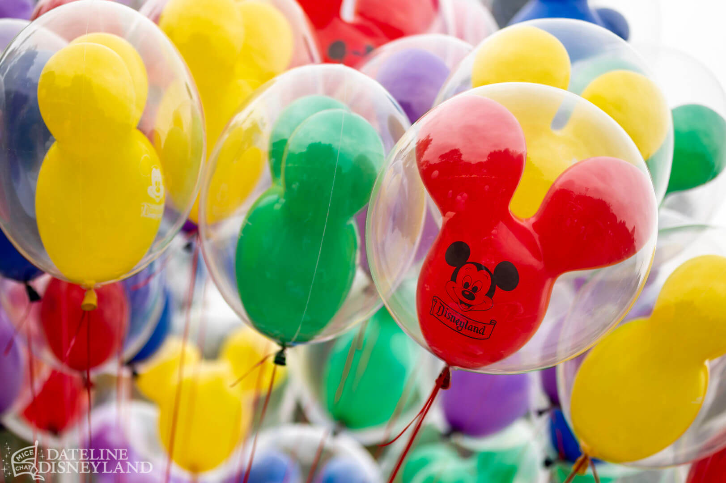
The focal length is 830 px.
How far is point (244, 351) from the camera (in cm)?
173.2
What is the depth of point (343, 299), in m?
1.275
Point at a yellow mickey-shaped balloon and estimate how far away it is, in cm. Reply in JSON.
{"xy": [96, 162], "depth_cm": 118.1}
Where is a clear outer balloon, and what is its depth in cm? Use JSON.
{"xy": [565, 297], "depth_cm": 107.4}
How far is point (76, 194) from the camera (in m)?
1.186
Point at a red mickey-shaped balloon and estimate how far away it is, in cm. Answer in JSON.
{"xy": [507, 247], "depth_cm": 103.9}
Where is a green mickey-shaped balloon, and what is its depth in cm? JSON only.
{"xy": [306, 220], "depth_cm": 122.2}
